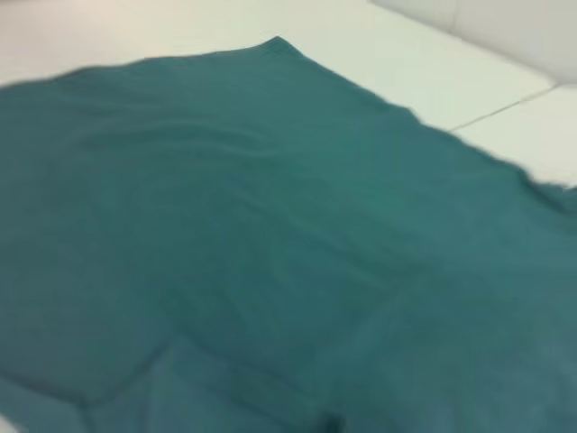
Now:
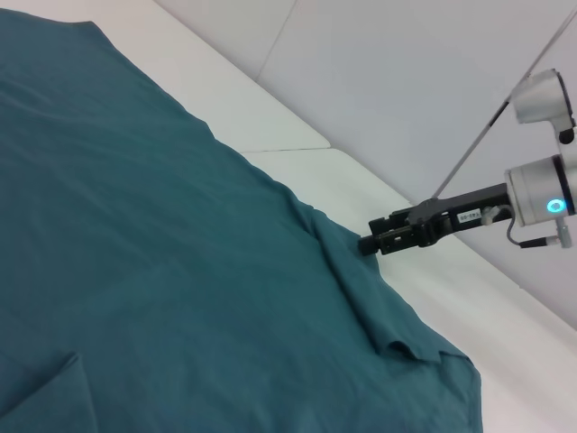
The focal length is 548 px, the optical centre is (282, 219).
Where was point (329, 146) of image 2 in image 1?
[553, 85]
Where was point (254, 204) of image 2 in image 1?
[486, 192]
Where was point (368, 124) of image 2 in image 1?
out of view
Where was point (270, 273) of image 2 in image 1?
[525, 277]
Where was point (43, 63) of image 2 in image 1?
[248, 99]
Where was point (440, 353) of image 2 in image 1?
out of view
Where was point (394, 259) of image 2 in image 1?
out of view
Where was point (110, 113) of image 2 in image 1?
[317, 132]
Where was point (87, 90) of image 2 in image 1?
[290, 114]
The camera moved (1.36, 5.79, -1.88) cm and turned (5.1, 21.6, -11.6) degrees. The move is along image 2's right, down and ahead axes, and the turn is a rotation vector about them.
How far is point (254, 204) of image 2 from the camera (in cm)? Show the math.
In image 1: (486, 192)
Lens distortion: small
With the camera's turn undone = (486, 192) rotated by (-5.1, -21.6, 11.6) degrees = (268, 260)
Parallax in y = 260 - 204 = 56 px
Pixels from centre = 260 - 219 = 41 px
Depth = (focal length * move down - pixels from centre * move ahead) / parallax = (548 * 5.79 - 41 * (-1.88)) / 56 = (3172.92 - (-77.08)) / 56 = 3250 / 56 = 58.0 cm
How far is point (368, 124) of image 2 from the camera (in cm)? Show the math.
In image 1: out of view, so can't triangulate
Depth: about 90.3 cm
